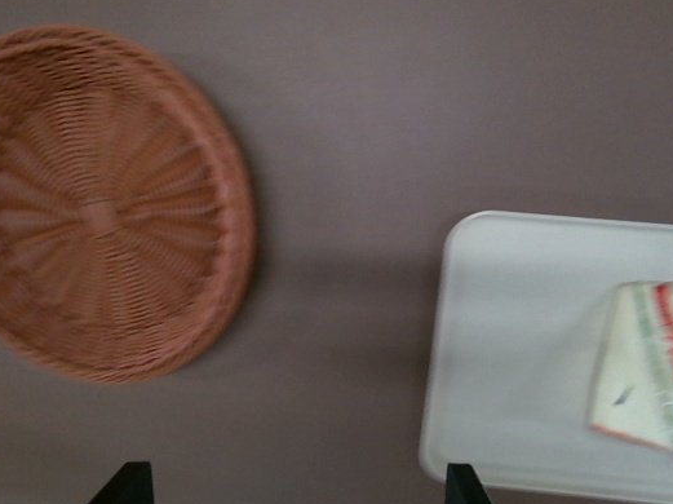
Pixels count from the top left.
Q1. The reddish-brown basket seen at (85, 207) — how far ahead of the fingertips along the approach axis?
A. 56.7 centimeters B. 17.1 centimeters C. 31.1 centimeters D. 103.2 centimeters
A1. C. 31.1 centimeters

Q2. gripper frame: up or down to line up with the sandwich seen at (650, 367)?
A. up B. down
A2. B. down

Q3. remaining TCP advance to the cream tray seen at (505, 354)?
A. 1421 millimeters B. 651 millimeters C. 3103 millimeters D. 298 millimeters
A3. D. 298 millimeters

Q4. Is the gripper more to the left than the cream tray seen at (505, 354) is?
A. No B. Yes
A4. B. Yes

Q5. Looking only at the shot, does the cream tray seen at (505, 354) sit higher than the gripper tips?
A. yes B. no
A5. A. yes

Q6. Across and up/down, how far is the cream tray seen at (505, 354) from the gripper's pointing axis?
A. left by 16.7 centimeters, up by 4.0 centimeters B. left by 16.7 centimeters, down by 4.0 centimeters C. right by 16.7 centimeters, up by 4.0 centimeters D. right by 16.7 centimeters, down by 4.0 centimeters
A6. D. right by 16.7 centimeters, down by 4.0 centimeters

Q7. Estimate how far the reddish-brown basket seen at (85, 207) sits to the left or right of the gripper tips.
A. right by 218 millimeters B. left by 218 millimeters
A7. B. left by 218 millimeters

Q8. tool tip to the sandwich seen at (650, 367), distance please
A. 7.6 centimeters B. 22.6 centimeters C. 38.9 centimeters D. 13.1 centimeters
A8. C. 38.9 centimeters

